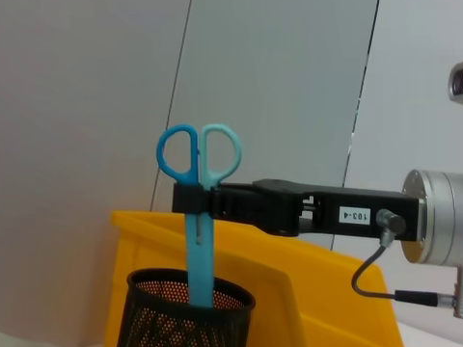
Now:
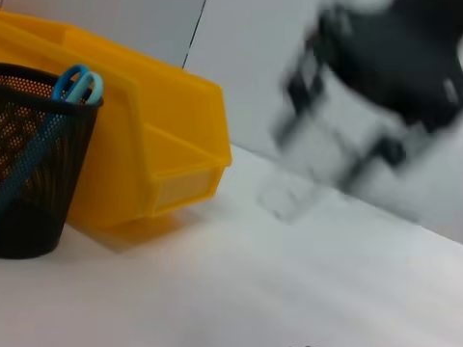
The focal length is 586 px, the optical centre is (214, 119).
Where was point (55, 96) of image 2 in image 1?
[206, 301]
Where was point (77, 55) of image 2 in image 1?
[225, 249]
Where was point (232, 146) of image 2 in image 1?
[404, 330]
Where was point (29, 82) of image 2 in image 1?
[181, 285]
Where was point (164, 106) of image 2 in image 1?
[320, 293]
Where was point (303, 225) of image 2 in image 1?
out of view
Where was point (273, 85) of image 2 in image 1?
hidden
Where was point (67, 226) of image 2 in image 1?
out of view
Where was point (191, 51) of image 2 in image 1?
hidden
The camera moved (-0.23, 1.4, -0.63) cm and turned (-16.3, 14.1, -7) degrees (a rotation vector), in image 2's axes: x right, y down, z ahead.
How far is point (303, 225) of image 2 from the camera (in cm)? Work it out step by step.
Match in image 1: out of view, so can't triangulate
Depth by eye ≈ 62.4 cm
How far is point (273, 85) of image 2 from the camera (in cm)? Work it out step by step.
Match in image 1: hidden, so can't triangulate
Depth by eye ≈ 86.4 cm
